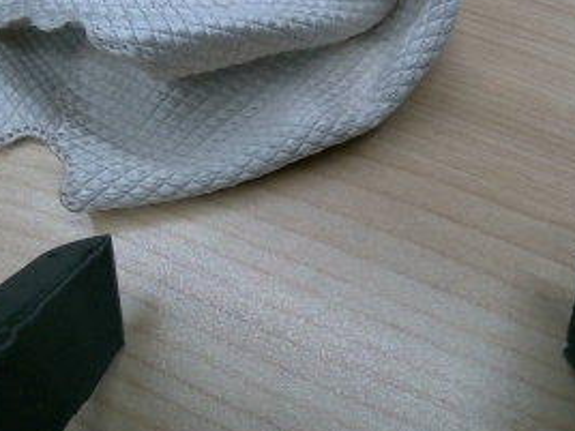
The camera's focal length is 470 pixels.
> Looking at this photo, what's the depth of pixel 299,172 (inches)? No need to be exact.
About 5 in.
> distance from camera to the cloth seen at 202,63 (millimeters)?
Estimated at 100 mm.
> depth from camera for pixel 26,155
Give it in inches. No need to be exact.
Depth: 5 in.
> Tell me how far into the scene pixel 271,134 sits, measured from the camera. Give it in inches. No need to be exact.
About 4 in.
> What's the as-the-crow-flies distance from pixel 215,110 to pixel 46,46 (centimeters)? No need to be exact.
Best guess: 5 cm.
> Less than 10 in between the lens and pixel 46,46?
Yes.
